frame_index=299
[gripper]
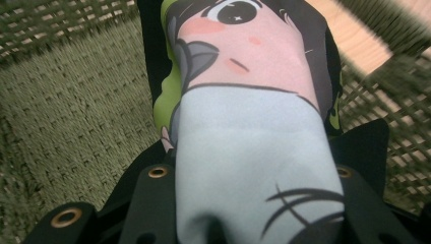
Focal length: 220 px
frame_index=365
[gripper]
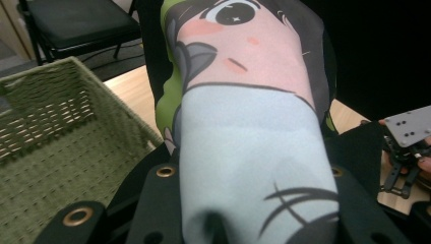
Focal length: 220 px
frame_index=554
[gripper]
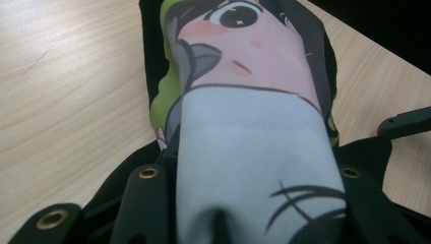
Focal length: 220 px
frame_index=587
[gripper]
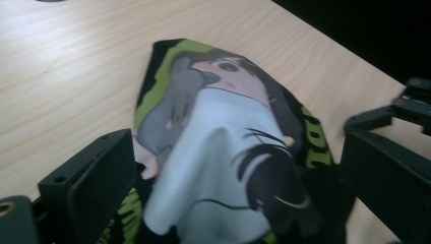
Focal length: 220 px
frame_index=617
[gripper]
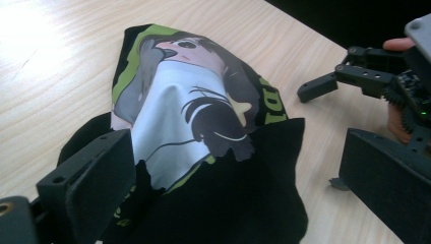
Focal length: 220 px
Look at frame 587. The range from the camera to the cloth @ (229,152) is 3.3 in.
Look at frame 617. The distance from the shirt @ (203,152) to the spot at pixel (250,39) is 9.0 in.
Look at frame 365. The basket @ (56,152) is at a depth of 12.5 in.
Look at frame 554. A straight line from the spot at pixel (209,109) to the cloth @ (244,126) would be 0.5 in long.
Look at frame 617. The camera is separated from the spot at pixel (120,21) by 9.9 in.
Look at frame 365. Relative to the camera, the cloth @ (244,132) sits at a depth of 2.5 in.
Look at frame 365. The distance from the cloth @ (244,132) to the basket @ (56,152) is 13.9 in.
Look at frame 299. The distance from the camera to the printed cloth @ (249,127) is 2.5 in.
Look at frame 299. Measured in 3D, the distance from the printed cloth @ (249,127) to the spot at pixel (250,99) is 0.4 in.
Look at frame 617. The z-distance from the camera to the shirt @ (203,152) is 4.1 in.
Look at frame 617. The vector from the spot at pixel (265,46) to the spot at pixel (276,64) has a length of 1.2 in.
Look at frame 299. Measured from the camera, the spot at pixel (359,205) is 2.5 in away.
